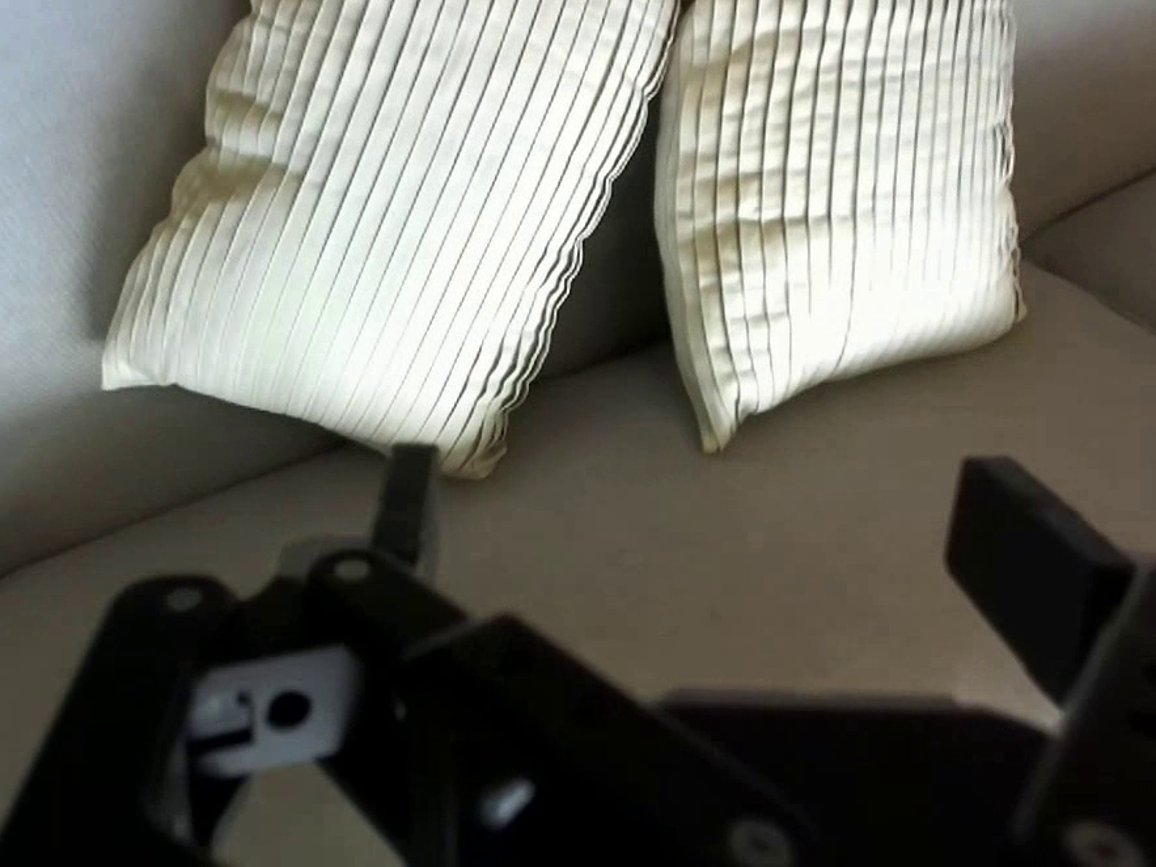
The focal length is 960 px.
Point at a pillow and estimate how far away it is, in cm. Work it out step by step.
Position in the image: (441, 63)
Edges: (208, 89), (588, 229)
Size in pixels = √((588 − 208)² + (229 − 89)²) = 405 px
True size ≈ 24.4 cm
Distance = focal length × true size / size in pixels = 960 × 24.4 / 405 = 57.8 cm
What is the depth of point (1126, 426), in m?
0.66
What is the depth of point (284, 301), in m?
0.59
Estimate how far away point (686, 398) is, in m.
0.71
